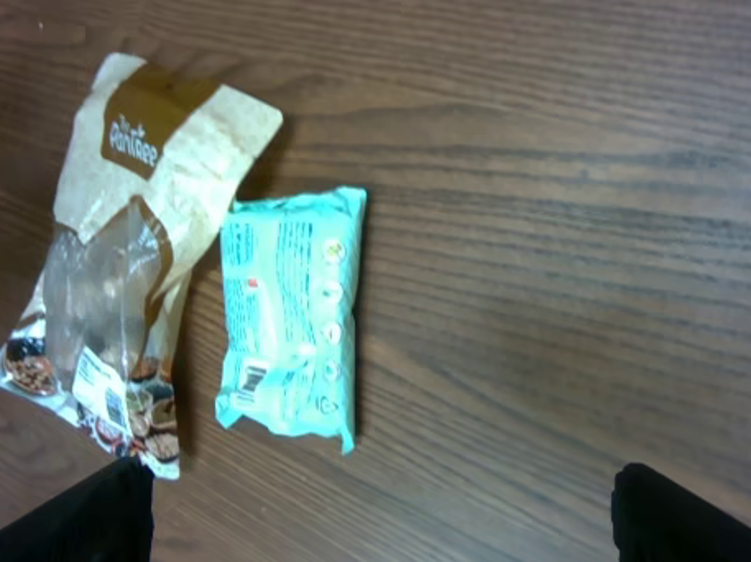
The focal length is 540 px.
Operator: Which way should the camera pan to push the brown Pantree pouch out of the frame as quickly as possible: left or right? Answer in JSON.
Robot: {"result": "right"}
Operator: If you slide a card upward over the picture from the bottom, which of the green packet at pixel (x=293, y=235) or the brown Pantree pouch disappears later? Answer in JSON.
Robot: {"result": "the brown Pantree pouch"}
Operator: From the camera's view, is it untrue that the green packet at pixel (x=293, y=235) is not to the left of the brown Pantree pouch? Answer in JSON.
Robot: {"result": "no"}
